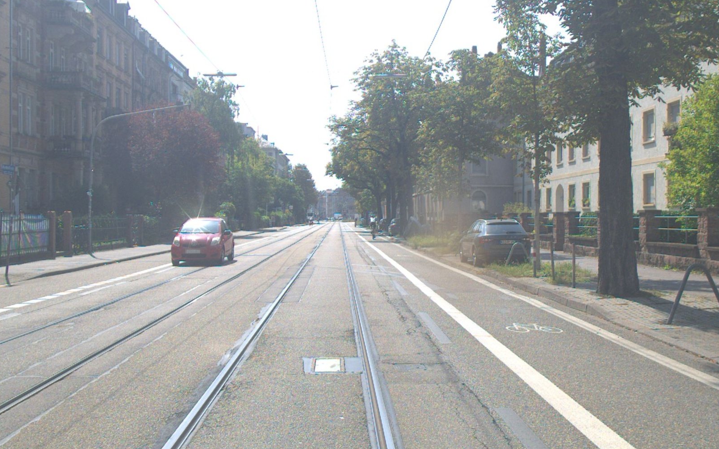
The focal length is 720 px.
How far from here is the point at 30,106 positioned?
40.0 metres

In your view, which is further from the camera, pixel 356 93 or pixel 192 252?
pixel 356 93

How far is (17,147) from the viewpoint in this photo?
37.9 m

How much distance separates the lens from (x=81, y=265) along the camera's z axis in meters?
24.3

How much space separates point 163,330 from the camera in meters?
9.84

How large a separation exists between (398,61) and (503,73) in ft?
115

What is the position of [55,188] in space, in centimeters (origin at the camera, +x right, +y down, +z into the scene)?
(-1794, -201, 4296)

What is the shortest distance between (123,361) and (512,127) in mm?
14949

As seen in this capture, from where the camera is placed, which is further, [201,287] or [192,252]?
[192,252]

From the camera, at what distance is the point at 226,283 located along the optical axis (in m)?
17.3

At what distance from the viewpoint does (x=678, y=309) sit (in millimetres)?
10601

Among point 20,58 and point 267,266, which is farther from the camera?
point 20,58

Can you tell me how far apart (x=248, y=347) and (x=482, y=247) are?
15255 mm

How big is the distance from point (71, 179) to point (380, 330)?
39.8 meters

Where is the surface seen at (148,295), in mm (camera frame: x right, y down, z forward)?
(-4167, 1346, 14403)

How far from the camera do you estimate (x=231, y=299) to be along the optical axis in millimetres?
13578

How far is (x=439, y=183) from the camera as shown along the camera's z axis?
37981 millimetres

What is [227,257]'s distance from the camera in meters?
24.8

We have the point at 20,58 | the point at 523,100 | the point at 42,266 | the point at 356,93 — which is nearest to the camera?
the point at 523,100

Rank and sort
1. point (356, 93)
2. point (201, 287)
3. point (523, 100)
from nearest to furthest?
1. point (201, 287)
2. point (523, 100)
3. point (356, 93)

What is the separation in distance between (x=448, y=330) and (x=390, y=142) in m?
43.9

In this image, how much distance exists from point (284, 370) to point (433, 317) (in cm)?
449

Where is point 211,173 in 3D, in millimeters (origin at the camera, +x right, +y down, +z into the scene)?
(-9728, -3201, 47924)
